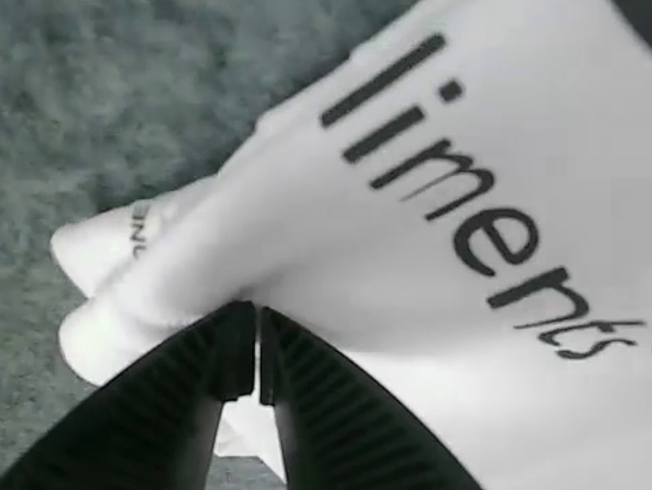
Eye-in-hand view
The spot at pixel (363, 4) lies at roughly 9 centimetres from the camera.
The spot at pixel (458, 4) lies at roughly 9 centimetres from the camera.
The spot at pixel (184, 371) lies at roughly 11 centimetres from the camera.
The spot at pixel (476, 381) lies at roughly 15 centimetres from the camera.
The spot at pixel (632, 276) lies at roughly 13 centimetres from the camera.
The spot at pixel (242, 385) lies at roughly 12 centimetres from the camera.
